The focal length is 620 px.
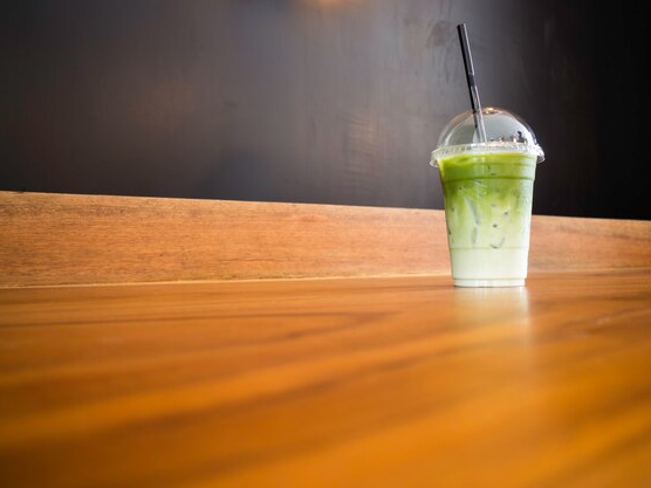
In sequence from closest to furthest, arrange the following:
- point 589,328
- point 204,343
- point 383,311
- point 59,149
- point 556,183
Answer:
point 204,343, point 589,328, point 383,311, point 59,149, point 556,183

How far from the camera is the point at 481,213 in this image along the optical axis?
0.71 metres

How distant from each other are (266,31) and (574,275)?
3.48 ft

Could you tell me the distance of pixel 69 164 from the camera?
4.30 feet

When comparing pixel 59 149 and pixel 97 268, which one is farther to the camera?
pixel 59 149

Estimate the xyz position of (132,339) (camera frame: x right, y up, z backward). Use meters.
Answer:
(-0.07, -0.03, -0.22)

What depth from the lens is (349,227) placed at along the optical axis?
120 cm

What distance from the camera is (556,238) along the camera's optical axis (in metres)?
1.51

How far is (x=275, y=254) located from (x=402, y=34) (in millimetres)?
1152

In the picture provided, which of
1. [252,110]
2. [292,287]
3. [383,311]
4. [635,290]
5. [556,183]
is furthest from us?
[556,183]

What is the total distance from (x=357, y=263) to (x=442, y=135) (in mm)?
459

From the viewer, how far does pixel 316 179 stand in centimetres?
172

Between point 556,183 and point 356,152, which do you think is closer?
point 356,152

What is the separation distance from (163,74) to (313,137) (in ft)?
1.47

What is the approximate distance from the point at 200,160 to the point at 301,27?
0.52 meters

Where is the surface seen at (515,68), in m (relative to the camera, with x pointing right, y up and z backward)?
(0.73, 0.67, -2.37)

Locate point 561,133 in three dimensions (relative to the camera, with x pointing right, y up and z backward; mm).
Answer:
(962, 449, -2523)

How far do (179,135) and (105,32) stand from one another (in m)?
0.27

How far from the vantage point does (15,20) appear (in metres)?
1.27

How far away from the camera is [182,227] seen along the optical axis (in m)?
1.02

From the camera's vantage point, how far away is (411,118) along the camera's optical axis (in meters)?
1.96

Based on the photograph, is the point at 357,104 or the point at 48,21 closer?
the point at 48,21

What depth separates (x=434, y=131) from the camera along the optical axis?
2012 mm
